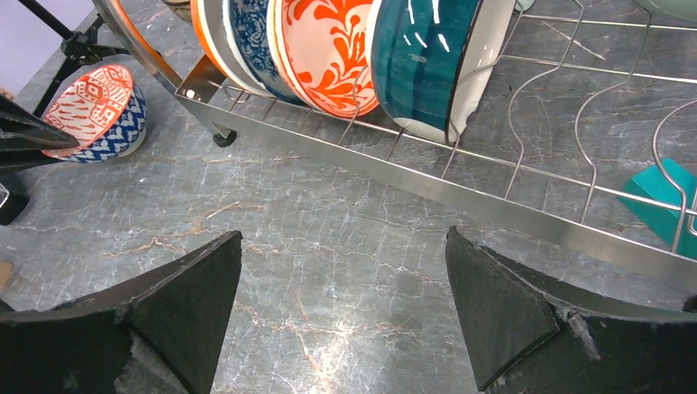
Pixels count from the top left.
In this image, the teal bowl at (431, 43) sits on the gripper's right.
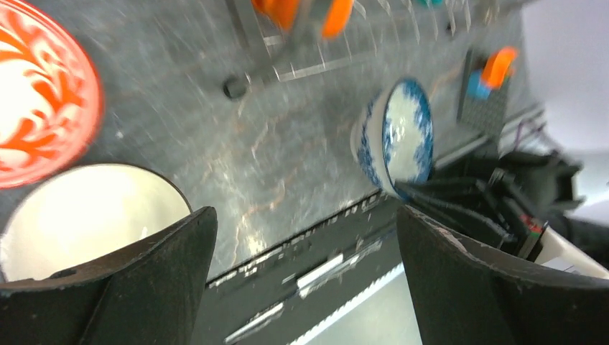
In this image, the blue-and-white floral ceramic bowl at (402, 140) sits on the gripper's right.
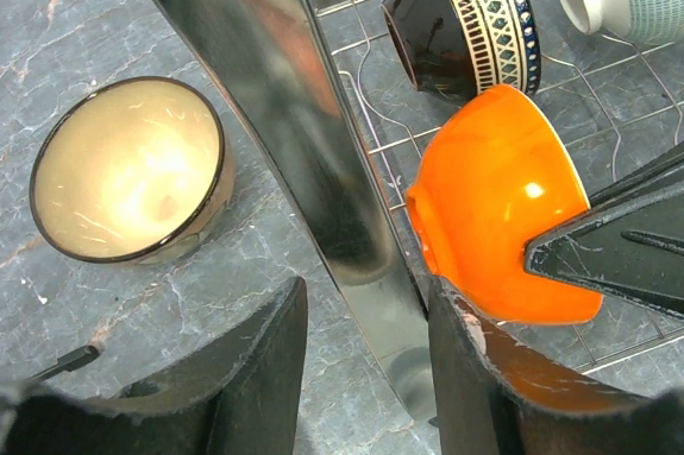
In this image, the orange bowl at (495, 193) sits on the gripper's right.
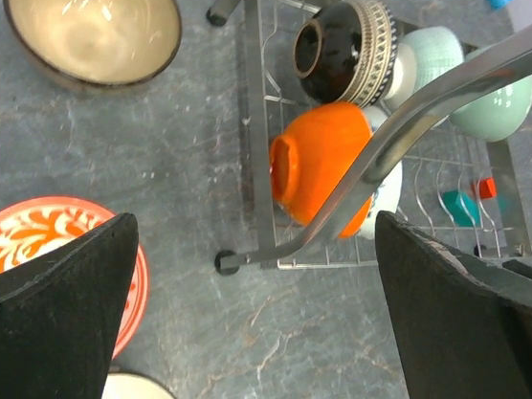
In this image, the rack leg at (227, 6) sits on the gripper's left.
